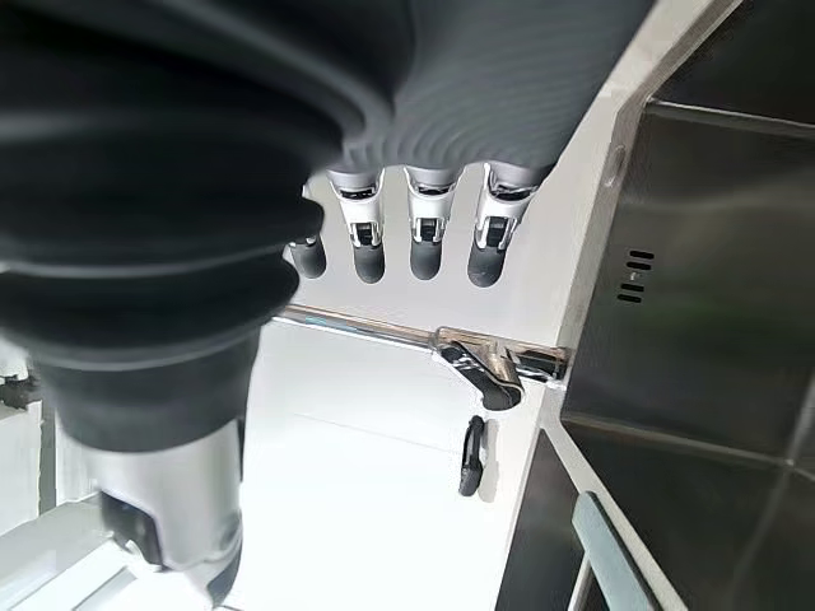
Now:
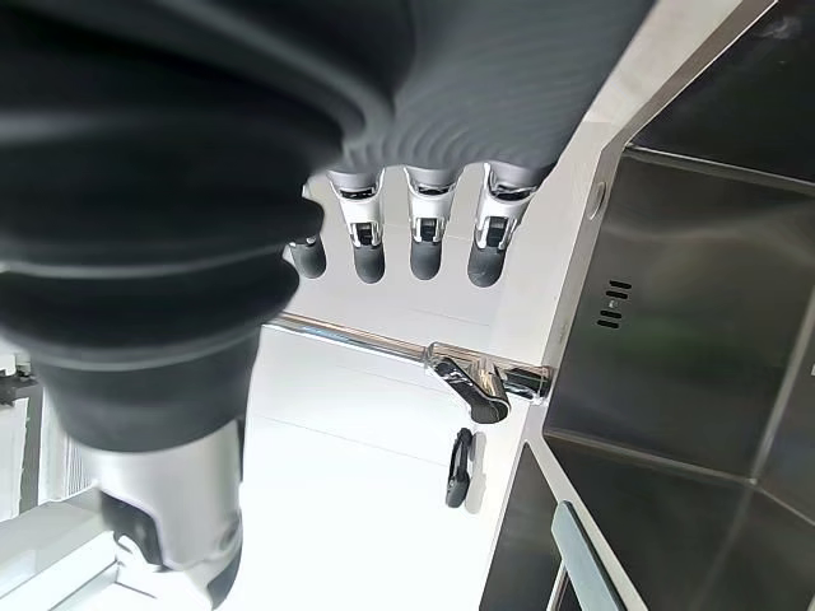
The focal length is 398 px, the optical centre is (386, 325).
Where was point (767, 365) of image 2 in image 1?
[802, 338]
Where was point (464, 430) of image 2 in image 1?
[476, 418]
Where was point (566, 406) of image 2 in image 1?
[584, 389]
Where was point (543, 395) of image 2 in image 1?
[559, 378]
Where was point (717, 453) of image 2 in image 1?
[750, 434]
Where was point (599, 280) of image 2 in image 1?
[619, 251]
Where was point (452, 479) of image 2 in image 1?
[465, 467]
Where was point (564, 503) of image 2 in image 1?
[587, 493]
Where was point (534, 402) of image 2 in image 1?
[550, 386]
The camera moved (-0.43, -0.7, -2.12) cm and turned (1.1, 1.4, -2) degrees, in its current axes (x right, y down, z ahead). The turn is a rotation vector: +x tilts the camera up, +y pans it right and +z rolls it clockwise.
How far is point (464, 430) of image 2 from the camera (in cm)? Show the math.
In image 1: (476, 418)
Lens distortion: small
With the camera's turn undone = (476, 418) rotated by (-1.1, -1.4, 2) degrees = (463, 429)
Parallax in x = 463 − 464 = -1 px, too small to triangulate
Depth ≈ 85.7 cm
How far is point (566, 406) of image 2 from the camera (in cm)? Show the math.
In image 1: (584, 389)
Lens distortion: small
With the camera's turn undone = (584, 389) rotated by (-1.1, -1.4, 2) degrees = (570, 403)
Parallax in x = 570 − 566 = 4 px, too small to triangulate
Depth ≈ 40.1 cm
